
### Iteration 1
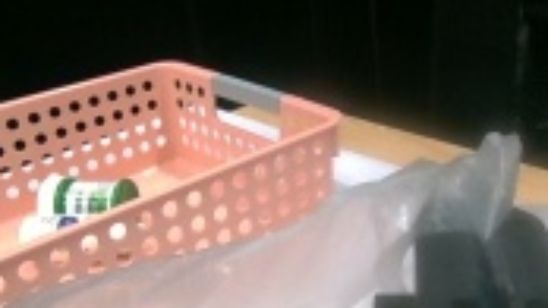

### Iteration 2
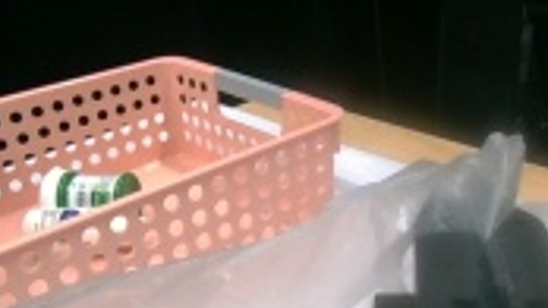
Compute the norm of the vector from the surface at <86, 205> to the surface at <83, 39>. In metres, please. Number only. 0.84
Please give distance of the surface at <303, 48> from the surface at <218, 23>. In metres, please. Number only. 0.25
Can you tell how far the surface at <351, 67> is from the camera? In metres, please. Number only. 1.68
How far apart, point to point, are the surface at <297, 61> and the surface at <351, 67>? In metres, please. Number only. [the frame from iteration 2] 0.13
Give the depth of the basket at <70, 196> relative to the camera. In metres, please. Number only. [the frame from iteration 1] 0.49
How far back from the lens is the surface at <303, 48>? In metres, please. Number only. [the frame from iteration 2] 1.65
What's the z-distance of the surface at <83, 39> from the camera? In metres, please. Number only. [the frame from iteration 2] 1.27
